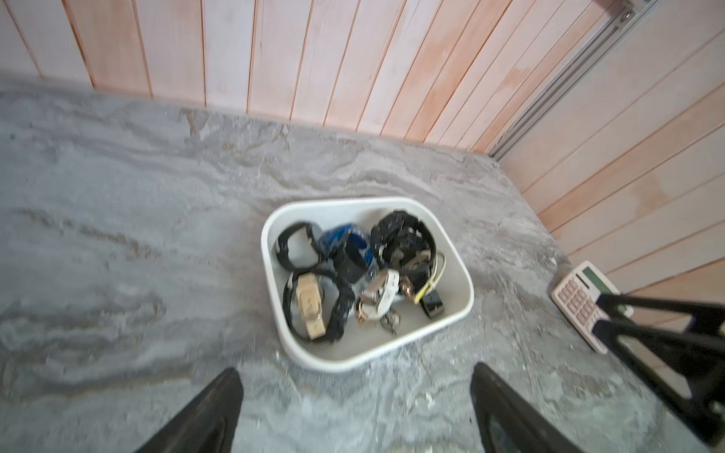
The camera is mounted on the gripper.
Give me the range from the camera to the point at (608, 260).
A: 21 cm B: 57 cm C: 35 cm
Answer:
B
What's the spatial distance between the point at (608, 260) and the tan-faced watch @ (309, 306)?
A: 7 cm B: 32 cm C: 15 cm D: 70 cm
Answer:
D
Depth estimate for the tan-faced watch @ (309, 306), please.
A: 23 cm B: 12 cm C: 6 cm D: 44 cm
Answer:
A
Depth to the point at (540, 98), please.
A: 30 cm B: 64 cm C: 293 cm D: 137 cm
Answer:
B
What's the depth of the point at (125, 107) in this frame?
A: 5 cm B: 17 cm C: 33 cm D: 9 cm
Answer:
C
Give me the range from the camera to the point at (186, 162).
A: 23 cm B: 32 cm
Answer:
B
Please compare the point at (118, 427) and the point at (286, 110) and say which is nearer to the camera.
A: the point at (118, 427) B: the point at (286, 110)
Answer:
A
